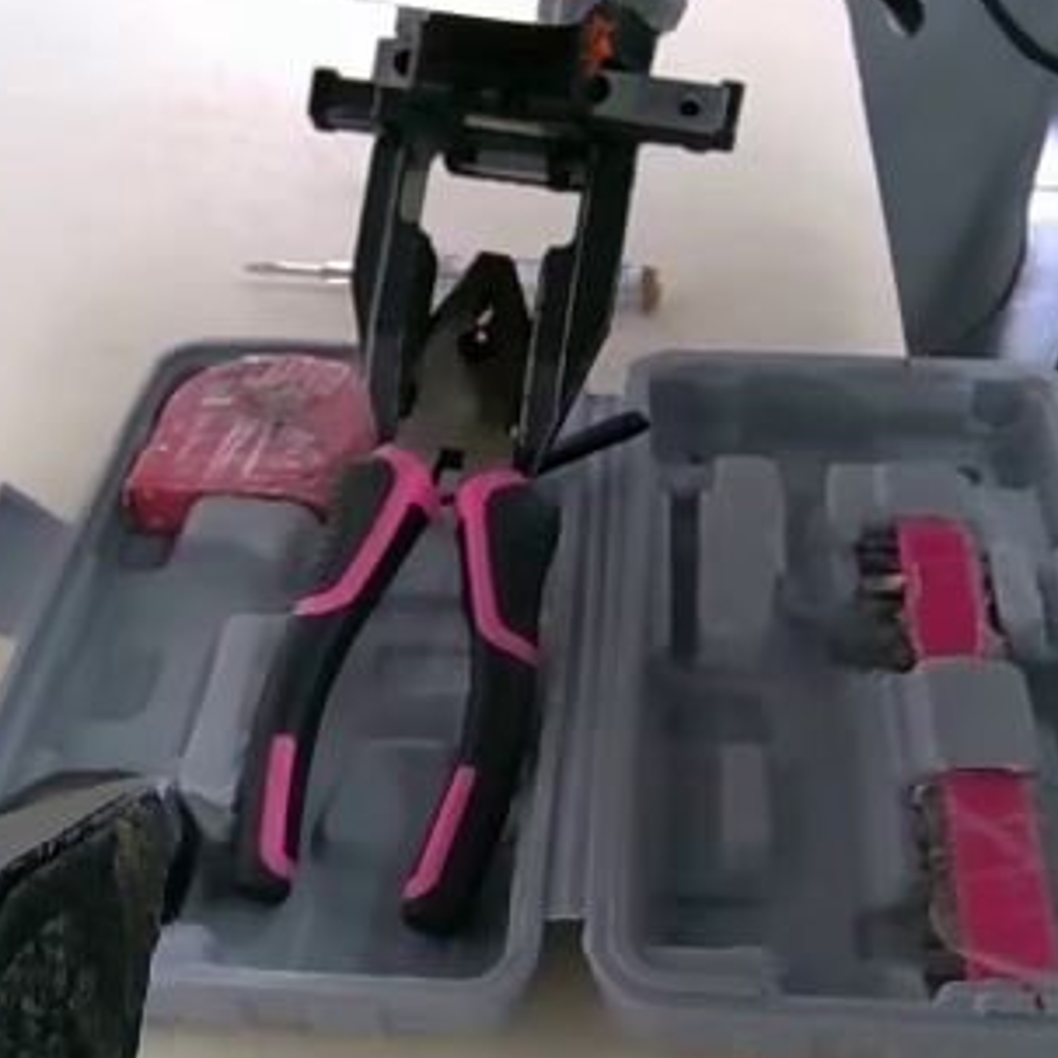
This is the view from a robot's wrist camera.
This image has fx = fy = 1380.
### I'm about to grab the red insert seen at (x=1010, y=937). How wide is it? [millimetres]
17

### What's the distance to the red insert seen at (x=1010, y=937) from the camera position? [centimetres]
23.0

